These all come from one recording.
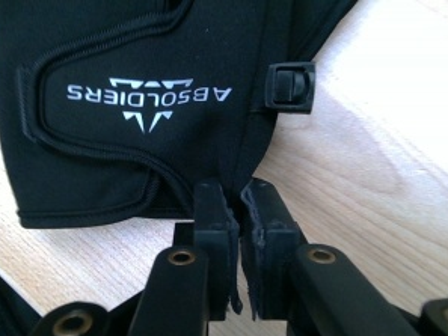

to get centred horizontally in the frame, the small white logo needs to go right.
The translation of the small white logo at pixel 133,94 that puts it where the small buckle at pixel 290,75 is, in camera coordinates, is 4 cm to the right, 0 cm up and 0 cm back.
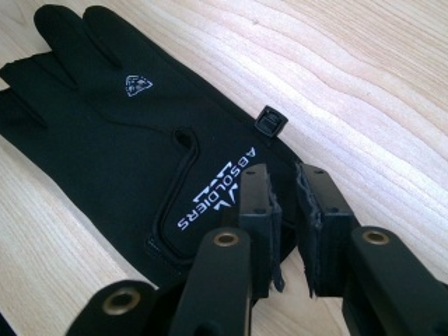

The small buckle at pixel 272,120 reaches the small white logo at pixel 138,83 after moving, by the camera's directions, 7 cm to the left, 2 cm up and 1 cm forward.
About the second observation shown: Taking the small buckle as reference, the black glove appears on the left side in the photo.
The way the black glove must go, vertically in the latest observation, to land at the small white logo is up.
